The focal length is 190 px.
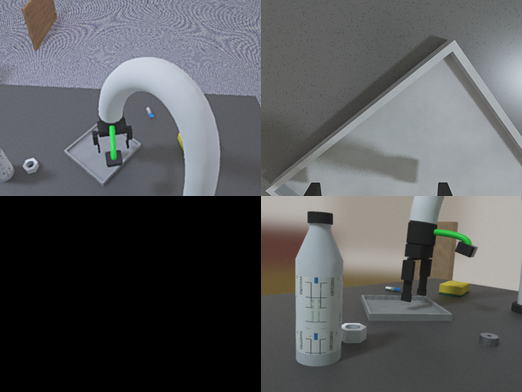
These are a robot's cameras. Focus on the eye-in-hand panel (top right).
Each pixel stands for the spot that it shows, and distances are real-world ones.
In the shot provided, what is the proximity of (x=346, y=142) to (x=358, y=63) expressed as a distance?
0.06m

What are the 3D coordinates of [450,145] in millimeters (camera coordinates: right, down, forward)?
(48, 38, 152)

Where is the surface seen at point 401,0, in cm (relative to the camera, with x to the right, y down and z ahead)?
(0.7, -6.4, 12.3)

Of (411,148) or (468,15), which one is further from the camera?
(411,148)

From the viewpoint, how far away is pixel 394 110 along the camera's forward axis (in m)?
0.14

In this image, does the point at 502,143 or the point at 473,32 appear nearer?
the point at 473,32

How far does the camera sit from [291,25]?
0.13m

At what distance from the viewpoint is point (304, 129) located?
5.98 inches

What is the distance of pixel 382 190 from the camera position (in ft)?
0.55

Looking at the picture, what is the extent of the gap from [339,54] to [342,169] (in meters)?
0.10

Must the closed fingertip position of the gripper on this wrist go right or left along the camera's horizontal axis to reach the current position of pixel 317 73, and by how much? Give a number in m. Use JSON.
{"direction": "left", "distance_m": 0.046}

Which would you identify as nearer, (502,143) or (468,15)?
(468,15)

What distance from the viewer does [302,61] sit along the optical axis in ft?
0.45

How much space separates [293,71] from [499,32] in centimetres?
14.9

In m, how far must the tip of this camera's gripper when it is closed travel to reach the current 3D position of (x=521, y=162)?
0.12

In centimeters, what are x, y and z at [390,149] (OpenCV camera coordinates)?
(-0.1, 4.3, 15.4)

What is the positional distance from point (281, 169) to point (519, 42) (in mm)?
214

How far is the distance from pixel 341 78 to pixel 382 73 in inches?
1.22

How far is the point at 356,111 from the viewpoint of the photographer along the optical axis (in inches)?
5.78

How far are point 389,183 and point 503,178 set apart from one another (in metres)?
0.10

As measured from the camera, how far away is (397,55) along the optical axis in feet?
0.44

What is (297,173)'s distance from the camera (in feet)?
0.53

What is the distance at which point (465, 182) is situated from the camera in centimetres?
16.3

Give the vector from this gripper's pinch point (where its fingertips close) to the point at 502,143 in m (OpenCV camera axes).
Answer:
(0.099, -0.037, 0.011)
